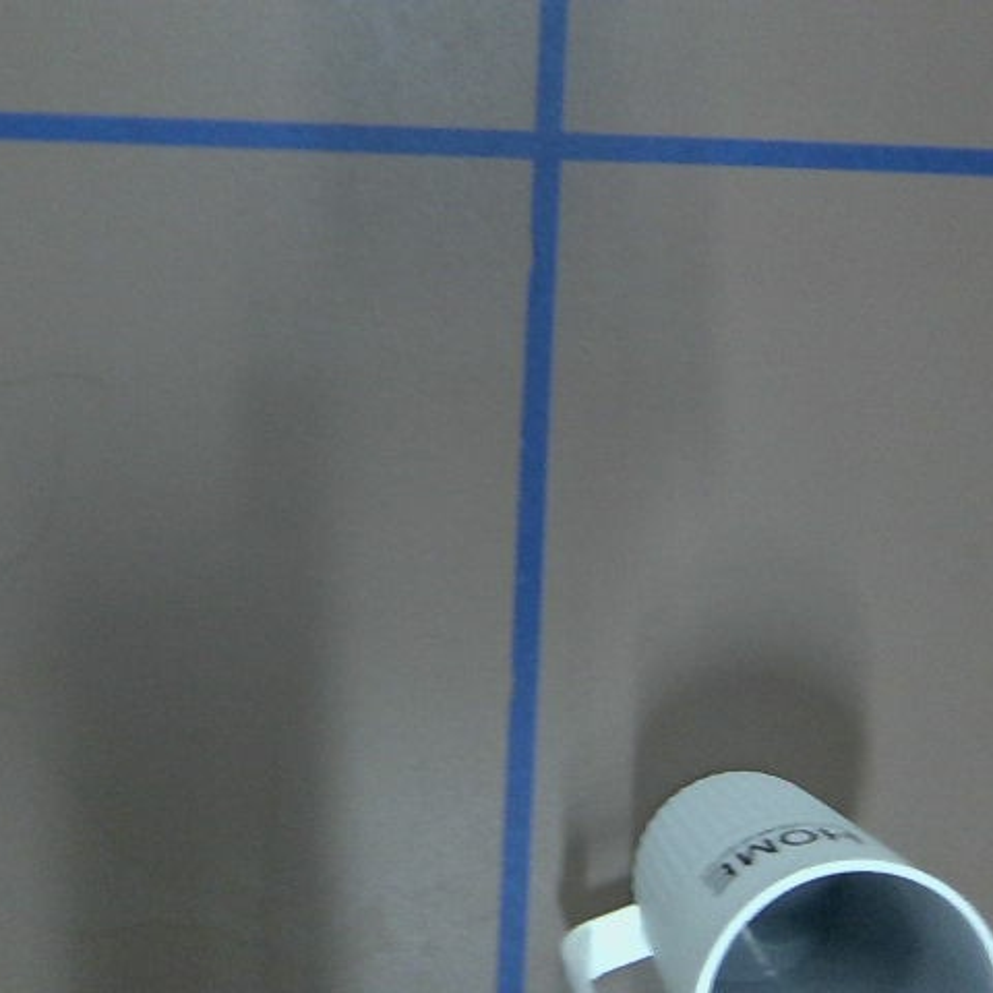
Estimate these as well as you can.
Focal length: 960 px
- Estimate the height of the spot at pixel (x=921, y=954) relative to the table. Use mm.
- 59 mm.
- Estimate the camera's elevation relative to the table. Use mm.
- 343 mm.
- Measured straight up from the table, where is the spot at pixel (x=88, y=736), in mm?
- 0 mm.
